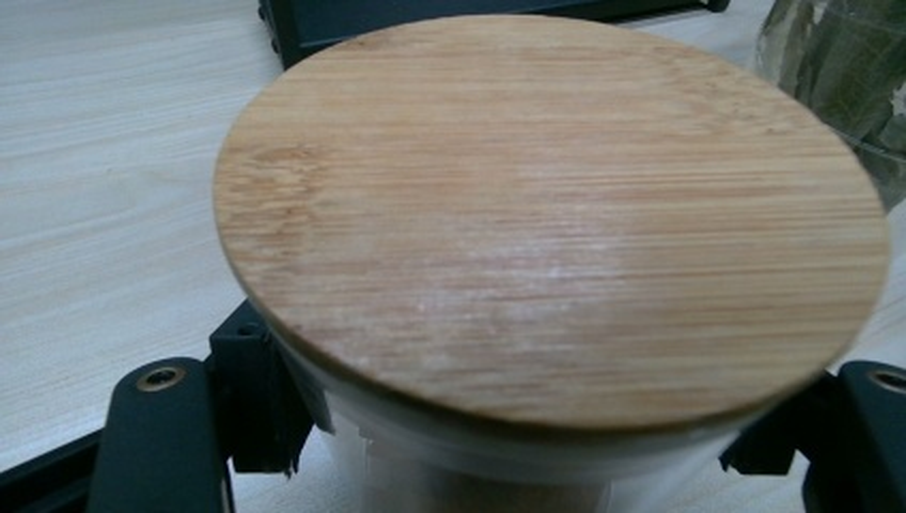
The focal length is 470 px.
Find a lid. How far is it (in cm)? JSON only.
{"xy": [543, 214], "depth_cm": 4.8}
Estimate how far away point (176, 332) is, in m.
0.141
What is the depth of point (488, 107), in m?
0.060
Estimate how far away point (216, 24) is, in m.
0.307
